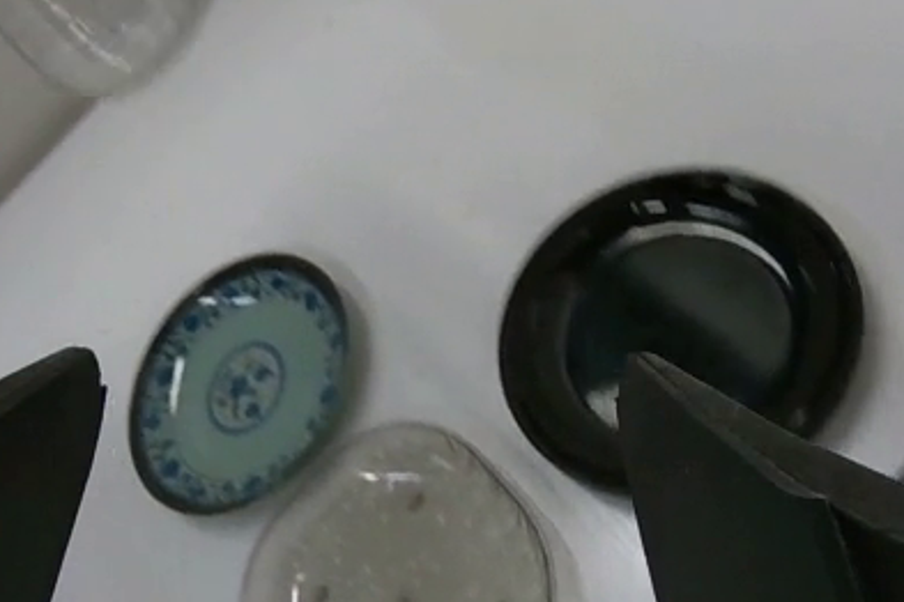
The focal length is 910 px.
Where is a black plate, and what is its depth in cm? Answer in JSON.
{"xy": [709, 272], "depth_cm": 38.8}
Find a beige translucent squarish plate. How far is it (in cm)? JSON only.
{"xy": [399, 589], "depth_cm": 39.6}
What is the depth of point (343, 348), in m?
0.467
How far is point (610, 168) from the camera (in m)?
0.444
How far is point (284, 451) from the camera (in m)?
0.461
